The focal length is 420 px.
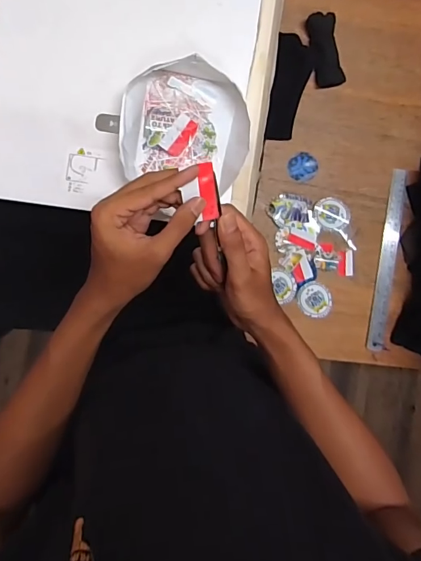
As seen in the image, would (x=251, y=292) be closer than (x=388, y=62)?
Yes

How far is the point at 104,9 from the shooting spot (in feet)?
1.71

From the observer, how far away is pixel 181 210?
37.6 centimetres

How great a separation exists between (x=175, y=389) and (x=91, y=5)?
498 millimetres

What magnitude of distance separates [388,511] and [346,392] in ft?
4.03

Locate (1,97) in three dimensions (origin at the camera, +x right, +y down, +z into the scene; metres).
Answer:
(-0.279, -0.247, 0.525)

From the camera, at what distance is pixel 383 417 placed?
1661 millimetres

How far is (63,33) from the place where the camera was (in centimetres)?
51.6

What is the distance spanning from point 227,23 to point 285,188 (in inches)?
11.67

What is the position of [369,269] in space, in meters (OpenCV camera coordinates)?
(0.287, -0.026, 0.773)

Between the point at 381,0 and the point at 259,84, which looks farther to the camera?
the point at 381,0

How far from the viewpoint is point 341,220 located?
2.472ft

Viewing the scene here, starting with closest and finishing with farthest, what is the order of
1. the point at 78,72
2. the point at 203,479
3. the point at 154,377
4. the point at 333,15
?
the point at 203,479
the point at 154,377
the point at 78,72
the point at 333,15

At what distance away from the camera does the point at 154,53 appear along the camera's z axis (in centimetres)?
54.3

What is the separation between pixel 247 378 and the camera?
1.538ft

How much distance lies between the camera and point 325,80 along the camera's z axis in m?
0.71

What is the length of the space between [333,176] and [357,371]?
105.1 cm

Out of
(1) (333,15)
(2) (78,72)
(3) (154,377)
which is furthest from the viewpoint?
(1) (333,15)

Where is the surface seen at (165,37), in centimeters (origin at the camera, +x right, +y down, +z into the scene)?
(-6.1, -33.8, 53.9)

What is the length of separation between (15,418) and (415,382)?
1601mm

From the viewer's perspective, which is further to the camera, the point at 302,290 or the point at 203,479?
the point at 302,290

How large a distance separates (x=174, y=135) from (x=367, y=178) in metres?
0.40

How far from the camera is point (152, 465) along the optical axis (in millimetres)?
381
